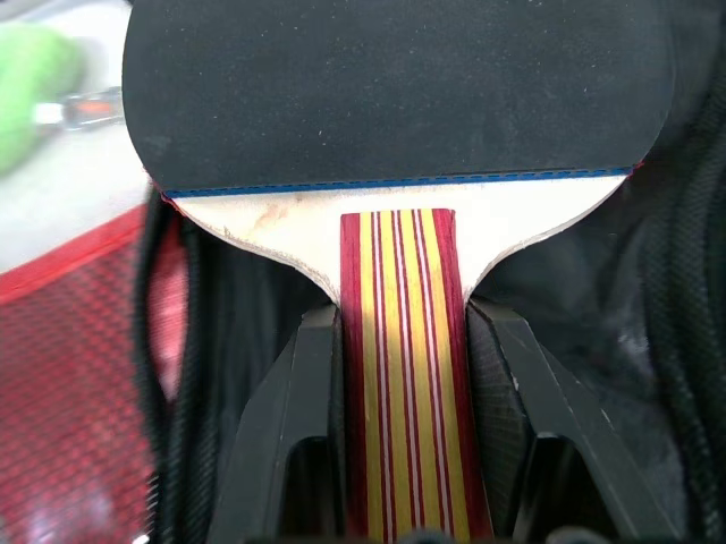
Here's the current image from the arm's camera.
Query: I want to know how far point (118, 425) is from the camera. Answer in a sentence.
Result: It's roughly 12.8 cm from the lens.
Query: Where along the depth axis is point (448, 286), counting from the camera? Tell me briefly.
Result: About 9.0 cm.
Query: Which is nearer to the camera, would you say: point (57, 84) or point (588, 162)? Answer in a sentence.
Result: Point (588, 162) is nearer.
Query: At what distance from the camera does point (180, 367) appear? Tell me briefly.
Result: Roughly 12.2 cm.
Query: Determine the distance from point (448, 286) to point (180, 367). Tell me briefly.
Result: 7.8 cm or so.
